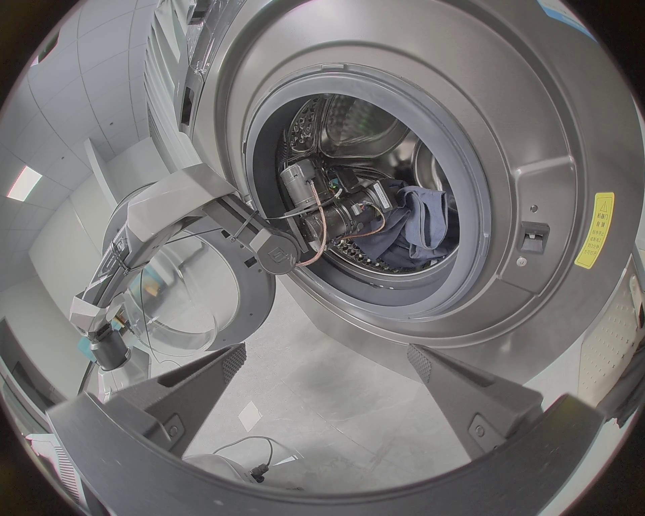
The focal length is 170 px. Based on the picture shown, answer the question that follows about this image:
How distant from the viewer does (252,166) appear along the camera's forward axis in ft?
0.722

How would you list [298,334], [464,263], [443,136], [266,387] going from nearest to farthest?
[443,136]
[464,263]
[266,387]
[298,334]

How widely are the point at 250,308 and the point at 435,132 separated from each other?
0.450 meters

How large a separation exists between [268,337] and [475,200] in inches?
33.16

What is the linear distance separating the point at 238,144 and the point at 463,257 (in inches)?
12.16

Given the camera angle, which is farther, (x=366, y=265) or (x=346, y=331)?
(x=346, y=331)

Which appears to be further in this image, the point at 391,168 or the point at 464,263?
the point at 391,168

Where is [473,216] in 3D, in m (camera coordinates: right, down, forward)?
(0.103, -0.028, 0.094)

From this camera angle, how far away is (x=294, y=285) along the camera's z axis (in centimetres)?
44.5

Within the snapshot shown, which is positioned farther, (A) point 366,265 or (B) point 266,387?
(B) point 266,387

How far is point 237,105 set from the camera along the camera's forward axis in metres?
0.161

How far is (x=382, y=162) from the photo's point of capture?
14.87 inches

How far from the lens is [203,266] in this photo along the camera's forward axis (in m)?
0.322

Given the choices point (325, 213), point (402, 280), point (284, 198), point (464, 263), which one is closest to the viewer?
point (464, 263)

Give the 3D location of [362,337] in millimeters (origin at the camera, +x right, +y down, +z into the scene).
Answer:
(93, 186, 380)

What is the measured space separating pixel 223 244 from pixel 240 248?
3.5 centimetres

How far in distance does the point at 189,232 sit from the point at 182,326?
27.9cm

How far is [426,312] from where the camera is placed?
19.1 cm

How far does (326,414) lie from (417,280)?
471 millimetres

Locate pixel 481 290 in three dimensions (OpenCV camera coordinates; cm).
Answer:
(14.5, 3.0, 12.3)

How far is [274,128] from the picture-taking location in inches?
7.25

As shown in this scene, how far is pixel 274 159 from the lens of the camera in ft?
0.839

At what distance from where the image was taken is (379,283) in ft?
1.014
